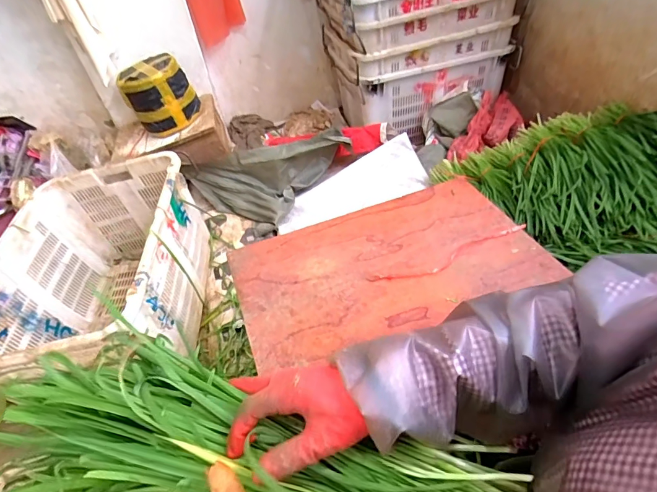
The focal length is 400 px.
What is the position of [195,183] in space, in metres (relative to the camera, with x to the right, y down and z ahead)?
(-0.516, -0.246, 1.586)

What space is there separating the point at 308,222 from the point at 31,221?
85.5 cm

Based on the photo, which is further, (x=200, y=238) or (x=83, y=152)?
(x=83, y=152)

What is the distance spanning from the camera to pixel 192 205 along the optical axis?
1.303m

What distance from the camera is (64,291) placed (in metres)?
1.297

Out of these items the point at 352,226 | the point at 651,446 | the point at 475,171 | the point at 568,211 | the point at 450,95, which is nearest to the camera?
the point at 651,446

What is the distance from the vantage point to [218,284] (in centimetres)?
131.0

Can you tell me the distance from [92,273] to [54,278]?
158mm

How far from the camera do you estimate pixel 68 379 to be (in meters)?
0.394

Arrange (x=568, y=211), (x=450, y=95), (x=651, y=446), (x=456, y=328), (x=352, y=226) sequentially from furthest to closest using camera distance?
(x=450, y=95) → (x=568, y=211) → (x=352, y=226) → (x=456, y=328) → (x=651, y=446)

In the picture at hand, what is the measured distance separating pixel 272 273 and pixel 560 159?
90.0 cm

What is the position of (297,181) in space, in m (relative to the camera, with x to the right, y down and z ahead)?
(-0.123, -0.267, 1.644)

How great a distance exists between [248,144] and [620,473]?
1846 millimetres

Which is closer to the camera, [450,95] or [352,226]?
[352,226]

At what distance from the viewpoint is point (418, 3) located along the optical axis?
4.456 ft

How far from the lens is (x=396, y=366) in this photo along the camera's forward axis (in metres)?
0.334

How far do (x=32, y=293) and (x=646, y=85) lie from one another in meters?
1.890

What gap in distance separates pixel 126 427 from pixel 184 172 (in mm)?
1359

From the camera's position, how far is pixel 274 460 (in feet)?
1.055

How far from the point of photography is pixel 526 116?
1671 millimetres

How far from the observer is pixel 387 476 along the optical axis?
0.346 meters

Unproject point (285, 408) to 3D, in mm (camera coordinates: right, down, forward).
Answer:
(-34, 133, 338)

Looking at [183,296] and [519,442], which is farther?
[183,296]
